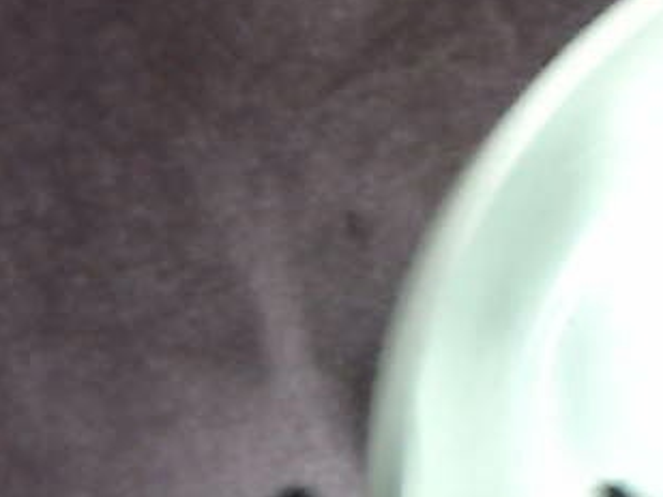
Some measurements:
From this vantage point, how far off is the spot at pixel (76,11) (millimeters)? 145 millimeters.
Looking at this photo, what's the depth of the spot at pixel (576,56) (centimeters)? 9.5 centimeters.
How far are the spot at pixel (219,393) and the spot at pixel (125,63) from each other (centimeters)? 5.0 centimeters.
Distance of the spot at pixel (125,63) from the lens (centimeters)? 14.6 centimeters.
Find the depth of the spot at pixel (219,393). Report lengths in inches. 5.9 inches.
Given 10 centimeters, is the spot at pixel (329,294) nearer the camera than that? No.
